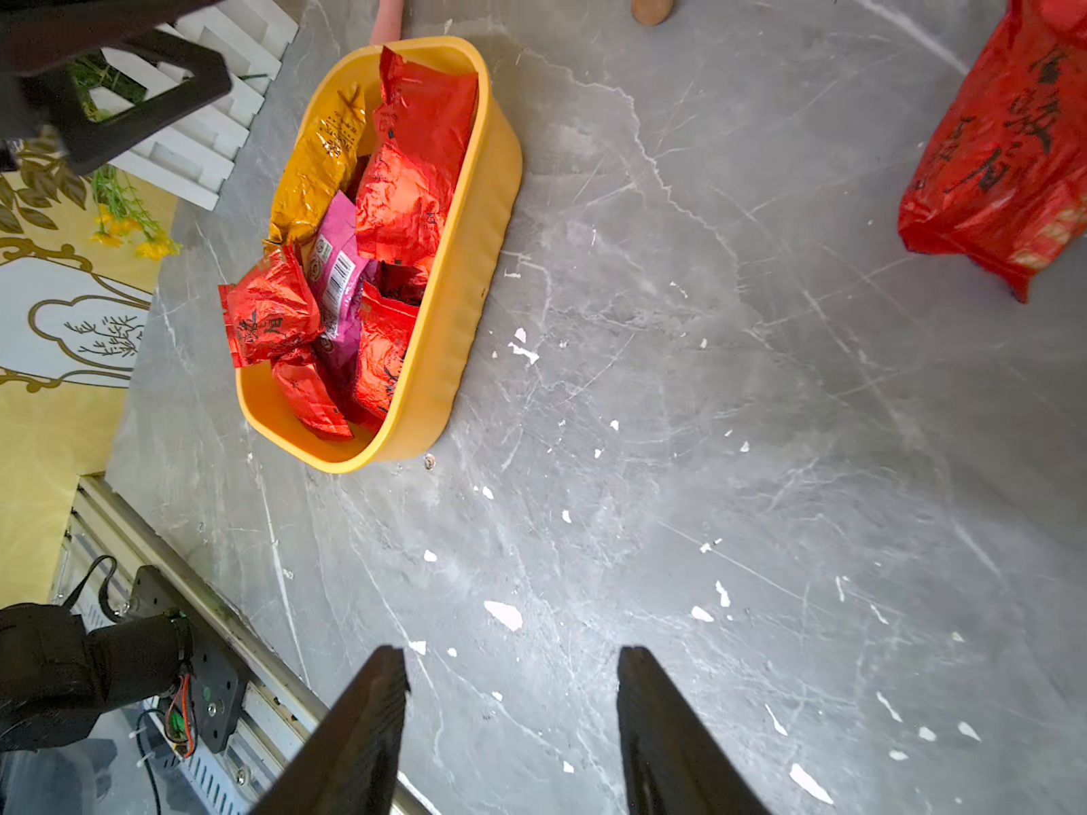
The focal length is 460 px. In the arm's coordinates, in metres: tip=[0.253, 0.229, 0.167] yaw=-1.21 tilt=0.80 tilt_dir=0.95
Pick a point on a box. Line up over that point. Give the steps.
Box: pixel (463, 281)
Spot straight below the gripper: (664, 571)
Error right in the picture ≈ -0.096 m
Error up in the picture ≈ 0.150 m
Picture right, in the arm's axes = (cos(yaw), sin(yaw)) = (cos(-1.21), sin(-1.21)) = (0.353, -0.936)
Picture up, in the arm's axes = (-sin(yaw), cos(yaw)) = (0.936, 0.353)
Move = error right × picture right + error up × picture up = -0.096 × (0.353, -0.936) + 0.150 × (0.936, 0.353) = (0.107, 0.143) m
Goal = tip + move = (0.253, 0.229) + (0.107, 0.143) = (0.360, 0.372) m
Length of the move = √(0.107² + 0.143²) = 0.179 m
Lined up to begin with (within 0.02 m)? 0.179 ≥ 0.02, so no
